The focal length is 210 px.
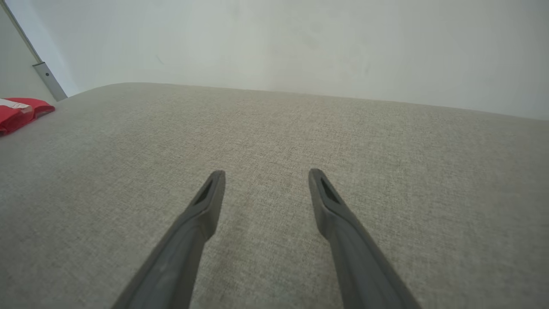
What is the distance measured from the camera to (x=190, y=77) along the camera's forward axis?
1.895 feet

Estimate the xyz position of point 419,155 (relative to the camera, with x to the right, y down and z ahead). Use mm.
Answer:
(107, 1, 152)

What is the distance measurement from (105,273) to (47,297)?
31 mm

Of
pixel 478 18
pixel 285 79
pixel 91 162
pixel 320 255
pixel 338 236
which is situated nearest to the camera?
pixel 338 236

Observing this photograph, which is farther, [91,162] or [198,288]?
[91,162]

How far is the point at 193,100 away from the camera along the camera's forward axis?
290mm

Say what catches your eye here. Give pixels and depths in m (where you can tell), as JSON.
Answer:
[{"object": "garment", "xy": [21, 112]}, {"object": "white wall", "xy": [300, 43], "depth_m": 0.414}]

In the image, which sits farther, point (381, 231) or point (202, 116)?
point (202, 116)

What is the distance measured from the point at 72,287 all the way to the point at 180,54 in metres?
0.58

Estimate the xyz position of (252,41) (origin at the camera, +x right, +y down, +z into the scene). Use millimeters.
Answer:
(-46, -245, 452)

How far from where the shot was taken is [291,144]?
0.18m

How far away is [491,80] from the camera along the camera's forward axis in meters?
0.32

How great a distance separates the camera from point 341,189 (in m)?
0.13

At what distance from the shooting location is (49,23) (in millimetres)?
710

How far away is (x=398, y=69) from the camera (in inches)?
14.57

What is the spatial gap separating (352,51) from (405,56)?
0.295 ft

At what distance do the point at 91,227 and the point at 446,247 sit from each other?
20.0 cm

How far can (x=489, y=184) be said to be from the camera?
4.94 inches
